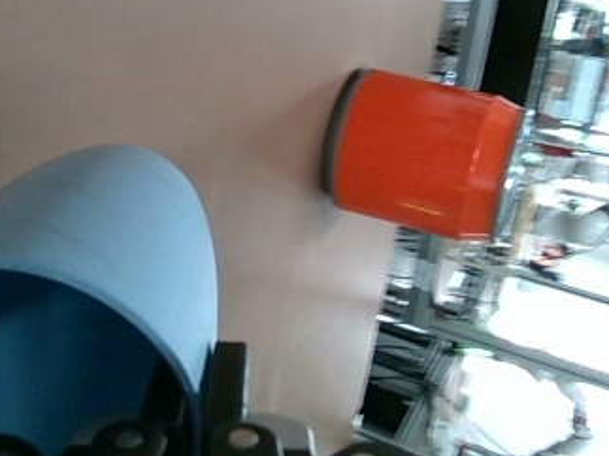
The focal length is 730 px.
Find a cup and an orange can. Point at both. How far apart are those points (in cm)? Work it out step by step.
Cup: pixel (16, 308), depth ≈ 20.8 cm
Orange can: pixel (423, 151), depth ≈ 80.4 cm
Difference across the image ≈ 26.0 cm
Depth difference = 80.4 − 20.8 = 59.6 cm
Straight-line distance = √(difference across the image² + depth difference²) = √(26.0² + 59.6²) = 65.0 cm
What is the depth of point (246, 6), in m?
0.597
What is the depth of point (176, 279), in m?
0.169
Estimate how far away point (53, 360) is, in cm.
20.7
